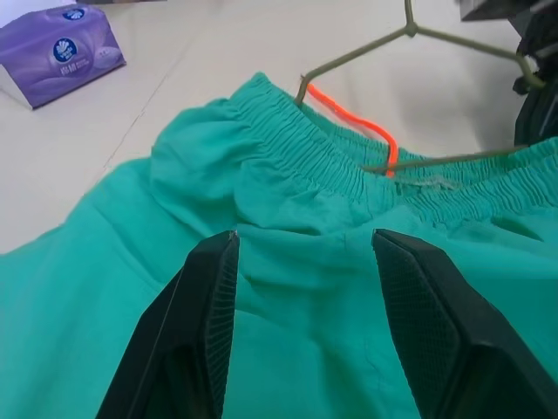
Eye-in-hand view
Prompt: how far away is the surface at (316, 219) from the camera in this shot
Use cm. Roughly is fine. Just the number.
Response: 16

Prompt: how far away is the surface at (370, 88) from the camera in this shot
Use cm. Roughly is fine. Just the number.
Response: 31

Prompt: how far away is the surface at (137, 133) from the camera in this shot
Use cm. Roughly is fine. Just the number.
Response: 29

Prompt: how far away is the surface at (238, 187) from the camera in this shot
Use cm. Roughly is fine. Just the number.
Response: 17

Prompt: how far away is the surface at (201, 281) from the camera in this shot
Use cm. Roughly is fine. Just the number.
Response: 7

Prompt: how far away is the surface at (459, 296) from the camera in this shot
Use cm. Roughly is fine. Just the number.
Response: 6

